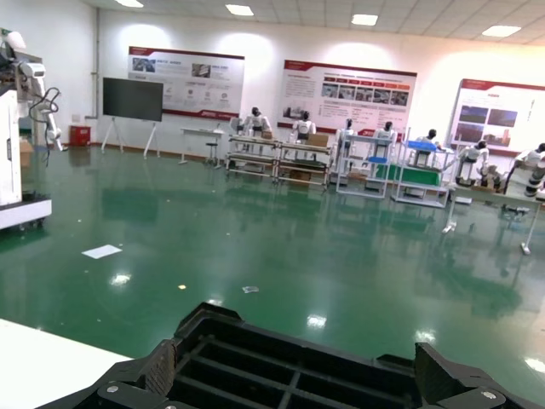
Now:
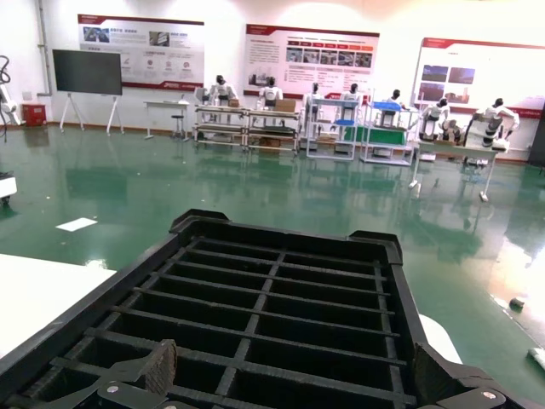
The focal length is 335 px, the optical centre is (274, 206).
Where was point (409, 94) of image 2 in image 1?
[445, 134]
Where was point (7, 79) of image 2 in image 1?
[55, 109]
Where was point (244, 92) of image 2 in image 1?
[278, 124]
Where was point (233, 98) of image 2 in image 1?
[267, 130]
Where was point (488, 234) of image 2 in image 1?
[529, 289]
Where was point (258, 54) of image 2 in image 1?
[294, 89]
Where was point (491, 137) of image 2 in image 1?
[535, 187]
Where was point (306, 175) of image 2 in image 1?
[334, 211]
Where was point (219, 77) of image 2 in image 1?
[254, 108]
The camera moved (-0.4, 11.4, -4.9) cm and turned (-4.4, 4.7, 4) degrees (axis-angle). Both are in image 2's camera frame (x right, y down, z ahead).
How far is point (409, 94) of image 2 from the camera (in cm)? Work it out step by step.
Same point in image 1: (445, 134)
Lens distortion: small
With the camera's turn undone = (445, 134) rotated by (4.4, -4.7, -4) degrees = (409, 99)
Parallax in y = 99 − 94 = 5 px, too small to triangulate
Depth by eye ≈ 616.8 cm
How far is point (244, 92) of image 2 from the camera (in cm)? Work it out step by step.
Same point in image 1: (278, 124)
Lens distortion: small
With the camera's turn undone = (278, 124) rotated by (4.4, -4.7, -4) degrees = (243, 97)
Parallax in y = 97 − 92 = 5 px, too small to triangulate
Depth by eye ≈ 643.5 cm
